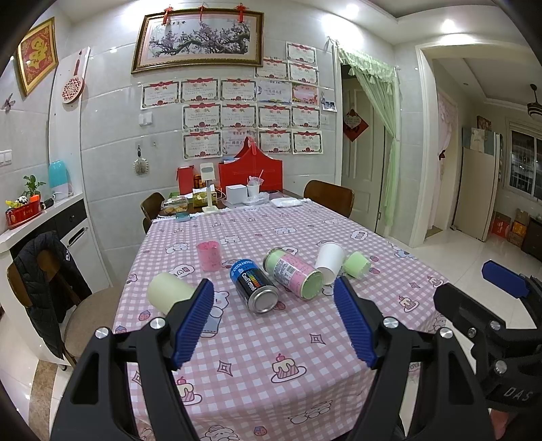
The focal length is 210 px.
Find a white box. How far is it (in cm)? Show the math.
Location: (236, 194)
Opposite edges: (226, 196), (247, 193)
Size in pixels = √((247 − 226)² + (196 − 193)²) = 21 px
Real size ≈ 11.9 cm
Distance from the camera = focal length × real size ÷ size in pixels = 210 × 11.9 ÷ 21 = 119.0 cm
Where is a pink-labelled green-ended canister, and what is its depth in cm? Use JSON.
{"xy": [293, 273], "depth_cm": 40.4}
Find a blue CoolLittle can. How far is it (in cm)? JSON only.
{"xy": [254, 286], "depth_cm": 36.0}
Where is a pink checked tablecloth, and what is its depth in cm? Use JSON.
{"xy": [257, 353], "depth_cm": 28.7}
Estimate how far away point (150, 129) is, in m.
1.127
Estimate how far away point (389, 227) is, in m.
2.320
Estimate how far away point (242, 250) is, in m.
0.613
